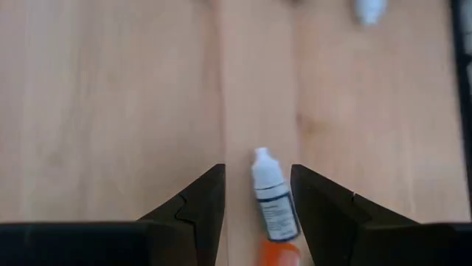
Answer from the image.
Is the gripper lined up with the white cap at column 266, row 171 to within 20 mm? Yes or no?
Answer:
yes
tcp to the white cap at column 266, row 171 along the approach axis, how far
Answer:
approximately 0.5 in
